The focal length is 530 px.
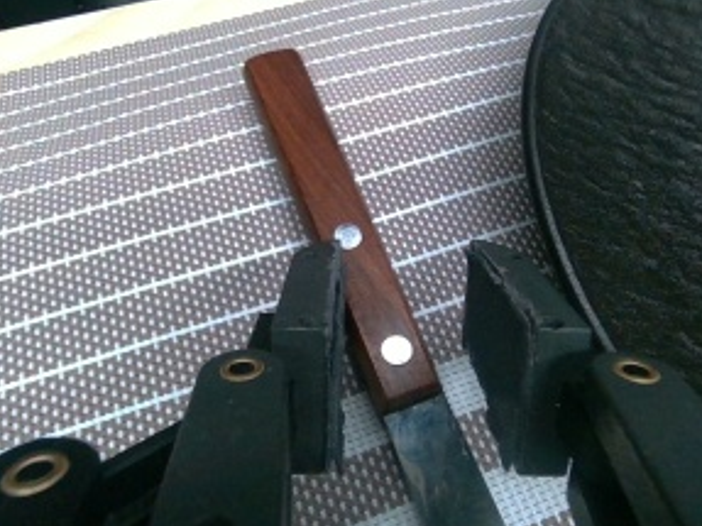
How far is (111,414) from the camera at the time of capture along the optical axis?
107 mm

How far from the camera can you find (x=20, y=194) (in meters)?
0.131

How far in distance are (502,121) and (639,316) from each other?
0.067m

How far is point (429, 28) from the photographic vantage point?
17.1cm

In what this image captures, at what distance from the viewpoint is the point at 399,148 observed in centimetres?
13.7

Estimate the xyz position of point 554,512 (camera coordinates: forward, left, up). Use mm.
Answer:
(99, -38, -47)

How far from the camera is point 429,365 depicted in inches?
3.53

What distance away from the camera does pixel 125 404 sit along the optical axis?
0.353ft

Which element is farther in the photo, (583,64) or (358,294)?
(583,64)

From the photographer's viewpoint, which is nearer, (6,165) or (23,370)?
(23,370)

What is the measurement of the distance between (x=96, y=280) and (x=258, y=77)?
0.064 meters

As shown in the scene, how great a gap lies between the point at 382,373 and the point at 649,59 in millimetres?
105

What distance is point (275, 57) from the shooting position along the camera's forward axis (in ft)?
0.460

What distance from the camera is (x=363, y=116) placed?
0.144 meters

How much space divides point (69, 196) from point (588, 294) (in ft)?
0.388

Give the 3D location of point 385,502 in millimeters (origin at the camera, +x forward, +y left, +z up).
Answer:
(100, -7, -45)

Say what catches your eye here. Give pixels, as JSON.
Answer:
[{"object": "knife", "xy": [346, 245]}]

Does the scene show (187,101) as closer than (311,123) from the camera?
No
